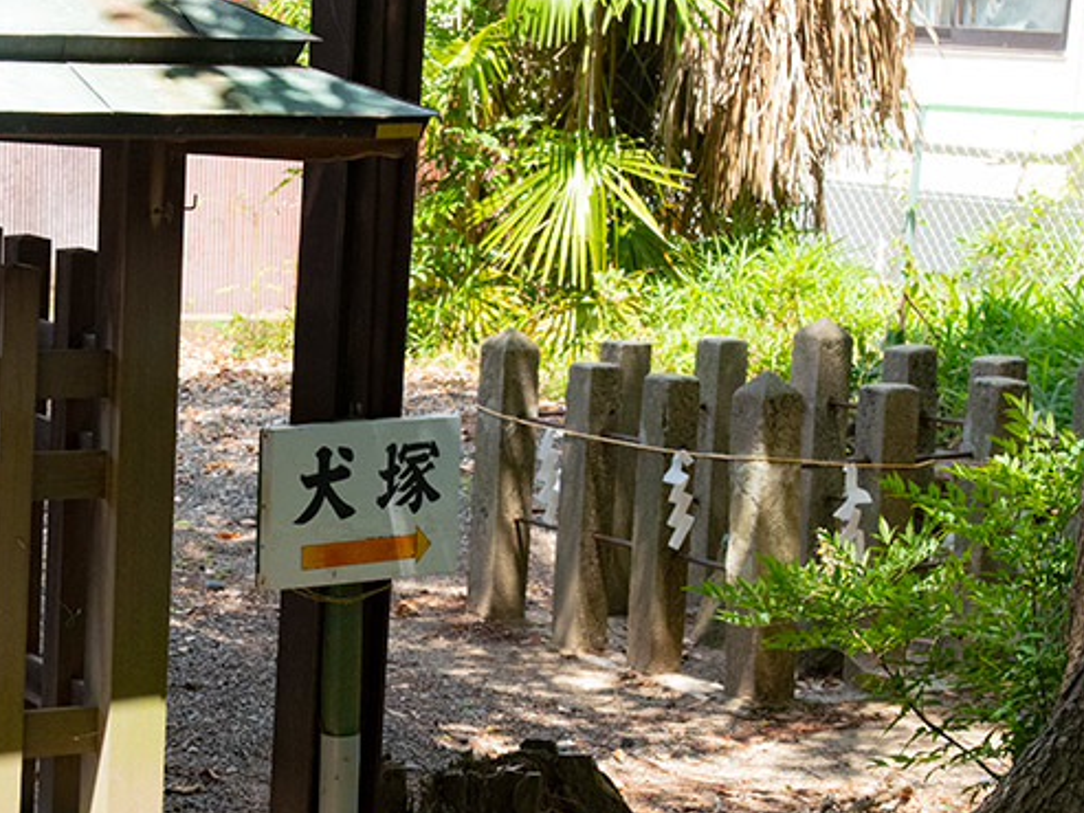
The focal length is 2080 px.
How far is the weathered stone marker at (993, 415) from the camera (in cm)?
711.3
